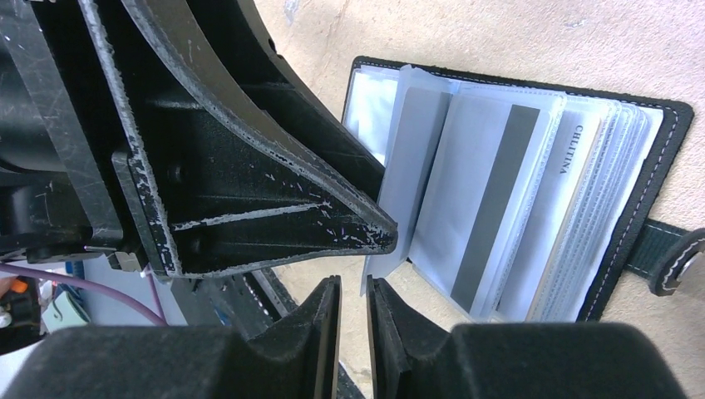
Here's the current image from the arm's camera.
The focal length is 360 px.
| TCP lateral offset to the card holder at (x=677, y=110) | 4 in to the right |
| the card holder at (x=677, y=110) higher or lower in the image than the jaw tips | higher |
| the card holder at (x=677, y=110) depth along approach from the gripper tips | 1 in |
